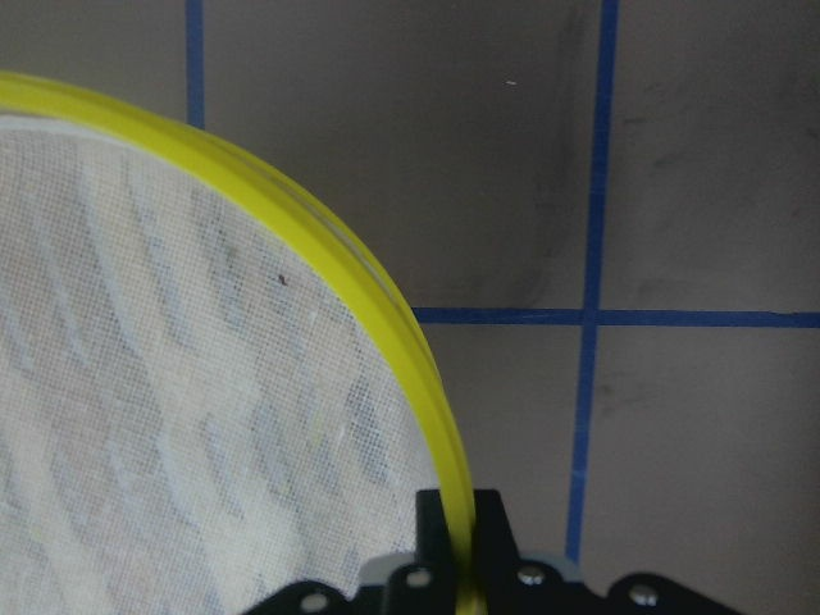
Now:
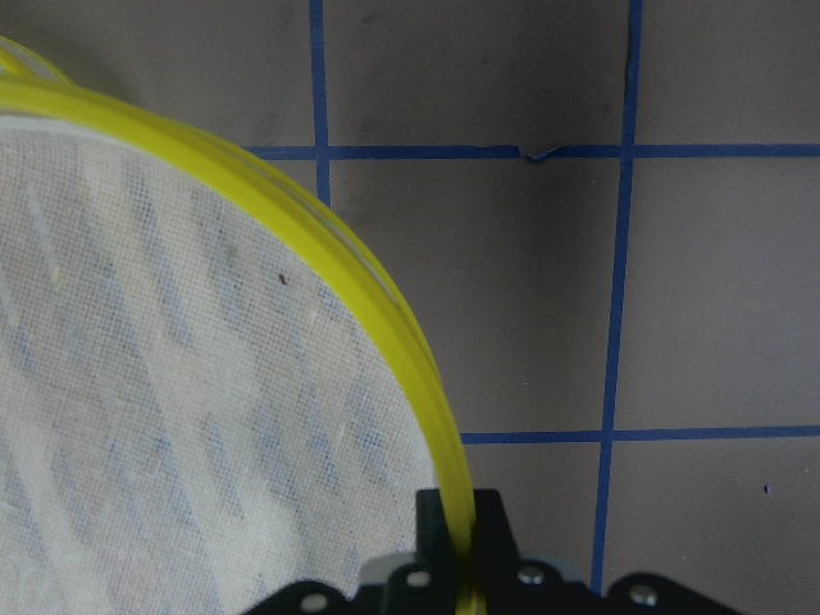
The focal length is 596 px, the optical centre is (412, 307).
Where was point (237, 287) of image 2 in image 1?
moved
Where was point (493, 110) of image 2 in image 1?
[801, 272]
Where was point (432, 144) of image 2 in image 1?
[724, 309]
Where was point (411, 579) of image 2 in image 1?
on the gripper
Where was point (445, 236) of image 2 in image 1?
[730, 417]
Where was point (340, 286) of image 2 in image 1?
moved
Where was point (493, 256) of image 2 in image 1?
[786, 442]
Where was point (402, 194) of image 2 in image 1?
[683, 367]
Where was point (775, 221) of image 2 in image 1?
out of view
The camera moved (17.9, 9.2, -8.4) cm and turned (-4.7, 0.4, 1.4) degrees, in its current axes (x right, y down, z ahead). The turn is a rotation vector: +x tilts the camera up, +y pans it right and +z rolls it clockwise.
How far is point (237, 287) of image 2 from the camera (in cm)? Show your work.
Match in image 1: it moved, so can't triangulate
Depth: about 16.3 cm
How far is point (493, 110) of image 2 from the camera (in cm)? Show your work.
Match in image 1: (801, 272)
Lens distortion: small
With the camera's turn undone = (801, 272) rotated by (4.7, -0.4, -1.4) degrees = (797, 213)
Disparity in x = 797 - 493 = 304 px
Pixels from centre = 797 - 412 = 385 px
Depth = (focal length * move right - pixels from centre * move ahead) / disparity = (596 * 17.9 - 385 * (-8.4)) / 304 = (10668.4 - (-3234)) / 304 = 13902.4 / 304 = 45.7 cm
